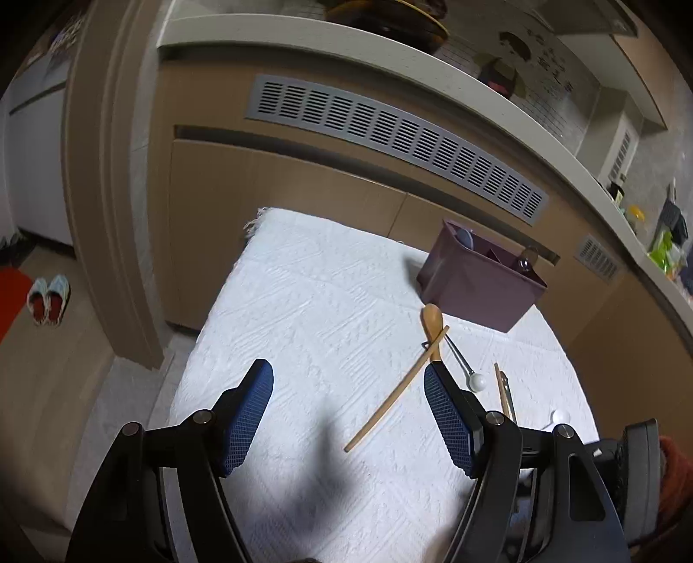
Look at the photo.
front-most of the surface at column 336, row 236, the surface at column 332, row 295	The surface at column 332, row 295
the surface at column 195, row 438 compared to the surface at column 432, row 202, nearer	The surface at column 195, row 438
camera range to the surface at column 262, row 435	0.174 meters
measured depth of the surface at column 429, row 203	0.453 meters
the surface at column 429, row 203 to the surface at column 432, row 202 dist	0.012 meters
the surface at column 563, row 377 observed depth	0.348 meters
